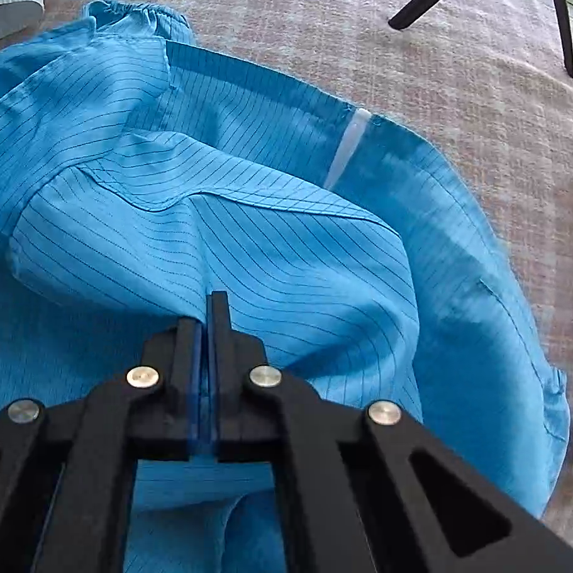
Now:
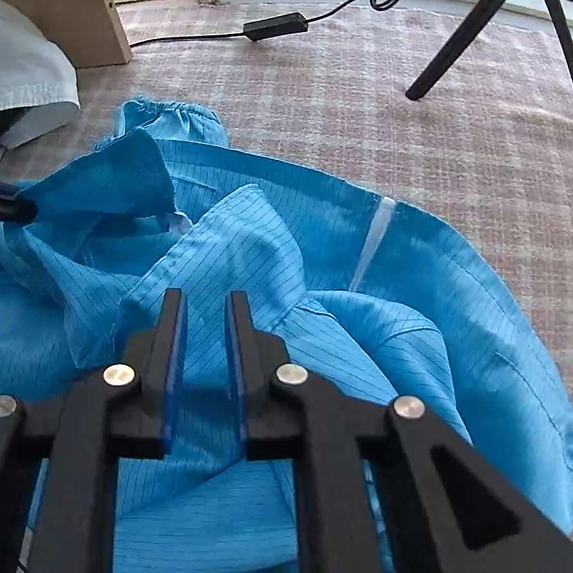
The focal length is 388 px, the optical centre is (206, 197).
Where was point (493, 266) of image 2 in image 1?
[473, 197]
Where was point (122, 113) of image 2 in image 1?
[87, 12]
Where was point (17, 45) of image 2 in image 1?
out of view
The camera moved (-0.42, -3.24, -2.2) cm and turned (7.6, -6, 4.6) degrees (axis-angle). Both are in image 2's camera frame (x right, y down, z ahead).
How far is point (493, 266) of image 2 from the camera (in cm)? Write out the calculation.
Same point in image 1: (473, 197)
Lens distortion: too large to triangulate
Depth by eye ≈ 21.3 cm
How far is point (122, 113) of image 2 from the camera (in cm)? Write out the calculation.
Same point in image 1: (87, 12)
Lens distortion: too large to triangulate
Depth by eye ≈ 35.0 cm
